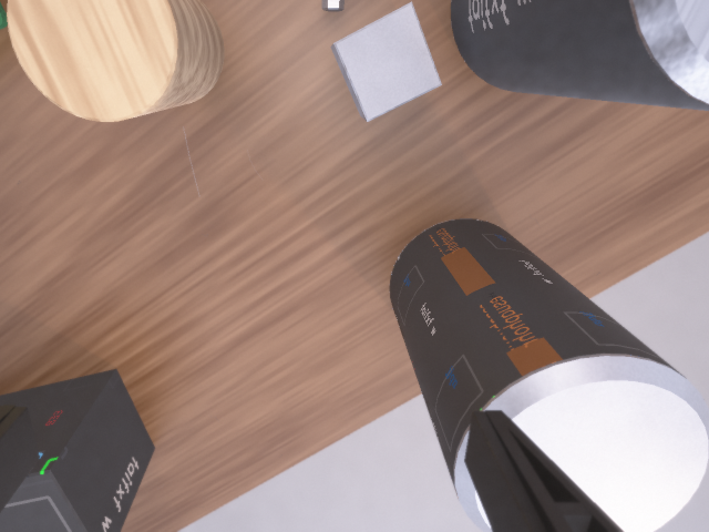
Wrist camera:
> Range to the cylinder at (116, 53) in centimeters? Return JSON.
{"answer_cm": 12.2}
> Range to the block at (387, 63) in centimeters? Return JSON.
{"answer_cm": 17.1}
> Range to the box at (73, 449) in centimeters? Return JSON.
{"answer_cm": 19.3}
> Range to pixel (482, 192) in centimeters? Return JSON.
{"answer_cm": 22.2}
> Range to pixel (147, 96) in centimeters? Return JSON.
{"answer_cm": 12.6}
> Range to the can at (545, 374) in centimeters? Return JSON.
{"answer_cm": 11.6}
